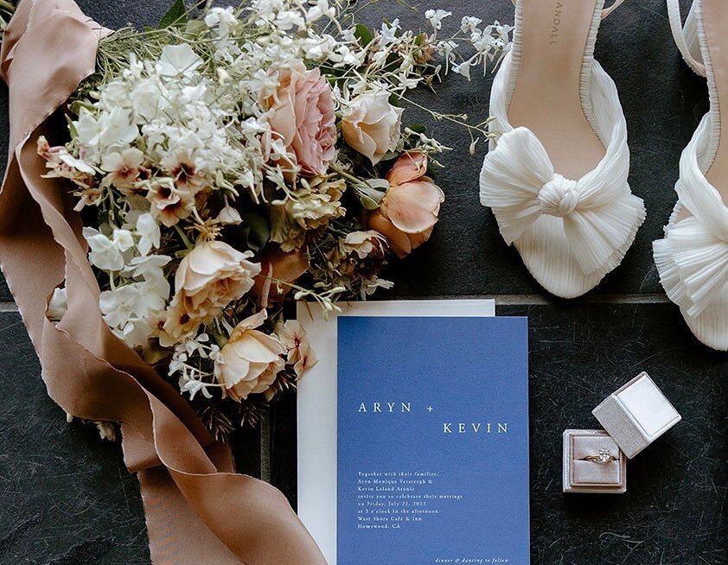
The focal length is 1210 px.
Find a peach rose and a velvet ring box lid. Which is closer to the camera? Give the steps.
Peach rose: at (304, 117), depth ≈ 74.3 cm
Velvet ring box lid: at (636, 415), depth ≈ 81.8 cm
Compare the depths: 74.3 < 81.8
Answer: peach rose
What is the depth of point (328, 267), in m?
0.806
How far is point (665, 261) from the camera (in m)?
0.838
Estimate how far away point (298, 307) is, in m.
0.840
